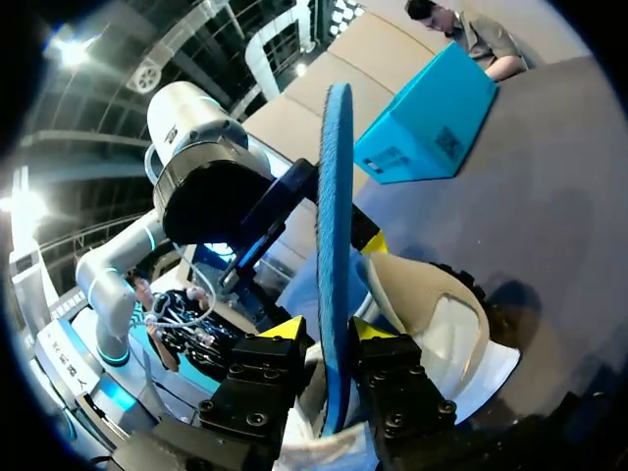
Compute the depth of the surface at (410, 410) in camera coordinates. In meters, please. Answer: around 0.046 meters
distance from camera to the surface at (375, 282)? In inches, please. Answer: around 3.6 inches
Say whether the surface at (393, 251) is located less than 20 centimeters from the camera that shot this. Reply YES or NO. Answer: NO
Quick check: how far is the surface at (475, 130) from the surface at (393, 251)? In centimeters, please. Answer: around 27.0 centimeters
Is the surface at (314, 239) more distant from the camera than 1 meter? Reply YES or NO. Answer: YES
